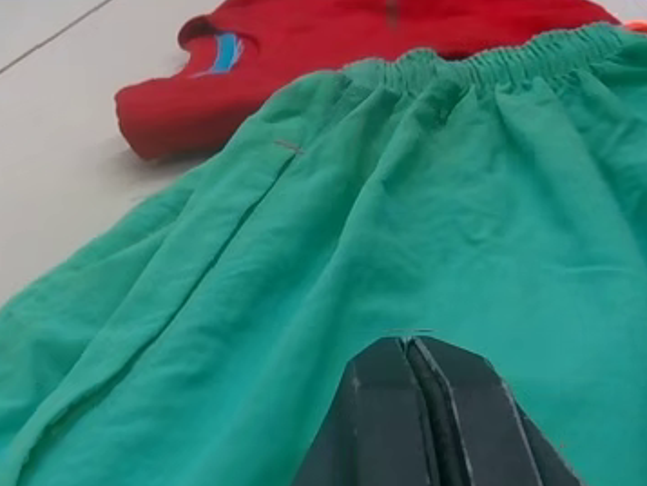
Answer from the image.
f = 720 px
lens-to-spot at pixel [111, 441] distance	11.2 centimeters
the spot at pixel [372, 184] depth value	17.6 centimeters
camera range to the spot at pixel [629, 223]	16.2 centimeters
measured depth of the spot at pixel [504, 447]	6.6 centimeters
measured depth of the spot at pixel [55, 352]	14.6 centimeters
depth reading for the spot at pixel [303, 247]	15.9 centimeters
distance from the spot at pixel [504, 447] to the spot at pixel [303, 247]	9.8 centimeters
3D distance between the spot at pixel [372, 184] and the spot at pixel [116, 173]	16.2 centimeters
